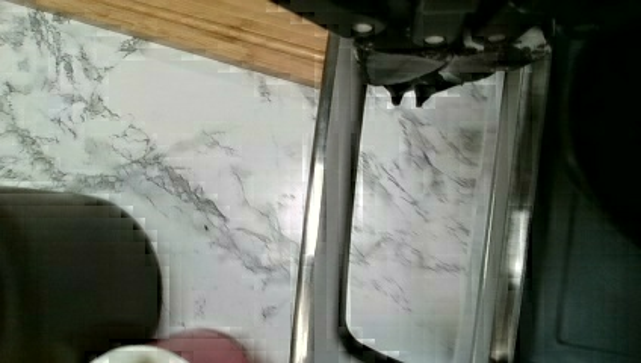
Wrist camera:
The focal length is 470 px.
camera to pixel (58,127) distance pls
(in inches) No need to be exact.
16 inches
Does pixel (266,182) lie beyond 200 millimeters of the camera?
yep
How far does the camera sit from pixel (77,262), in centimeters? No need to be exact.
30 centimeters
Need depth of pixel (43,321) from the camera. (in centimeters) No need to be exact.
26 centimeters
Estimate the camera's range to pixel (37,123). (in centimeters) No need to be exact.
41 centimeters
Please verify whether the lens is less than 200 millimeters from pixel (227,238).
nope
